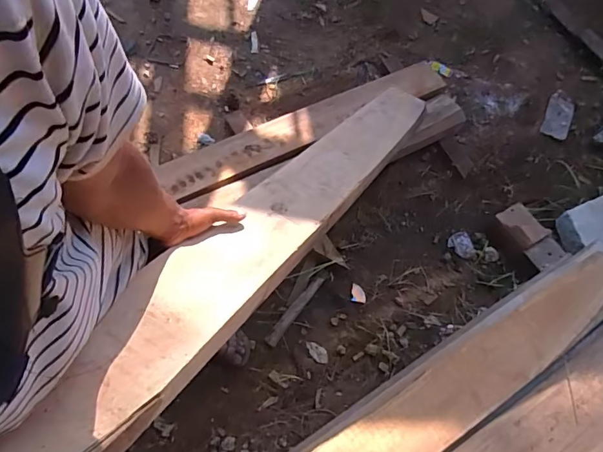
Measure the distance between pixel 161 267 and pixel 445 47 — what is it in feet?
5.489

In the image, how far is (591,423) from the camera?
3.020 ft

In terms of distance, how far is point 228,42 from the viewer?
178.5cm

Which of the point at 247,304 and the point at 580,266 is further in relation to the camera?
the point at 580,266

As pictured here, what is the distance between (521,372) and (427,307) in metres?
0.386

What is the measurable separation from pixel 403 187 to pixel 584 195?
601mm

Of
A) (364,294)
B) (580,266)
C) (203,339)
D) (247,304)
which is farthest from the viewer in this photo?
(364,294)

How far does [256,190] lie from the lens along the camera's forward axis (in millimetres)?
853

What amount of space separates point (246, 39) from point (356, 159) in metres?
1.053

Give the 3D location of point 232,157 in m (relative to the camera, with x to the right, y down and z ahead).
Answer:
(-0.223, -0.221, 1.481)

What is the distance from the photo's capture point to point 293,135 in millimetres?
1531

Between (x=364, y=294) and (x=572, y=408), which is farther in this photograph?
(x=364, y=294)

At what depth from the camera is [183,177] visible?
4.695 feet

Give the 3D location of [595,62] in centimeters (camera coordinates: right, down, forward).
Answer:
(115.0, -64.0, 178.4)

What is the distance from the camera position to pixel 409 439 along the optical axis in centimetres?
97.2

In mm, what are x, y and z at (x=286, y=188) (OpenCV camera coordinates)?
(-29, -71, 873)

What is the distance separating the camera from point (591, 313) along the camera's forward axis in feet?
3.650

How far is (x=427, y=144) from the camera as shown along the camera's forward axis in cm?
162.7

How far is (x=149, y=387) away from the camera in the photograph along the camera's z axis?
1.716ft

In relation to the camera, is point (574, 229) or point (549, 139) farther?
point (549, 139)

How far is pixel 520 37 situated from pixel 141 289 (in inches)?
74.73

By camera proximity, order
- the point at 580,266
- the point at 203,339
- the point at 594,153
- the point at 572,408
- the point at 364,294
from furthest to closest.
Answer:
the point at 594,153 → the point at 364,294 → the point at 580,266 → the point at 572,408 → the point at 203,339

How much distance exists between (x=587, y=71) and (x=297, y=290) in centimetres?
144.6
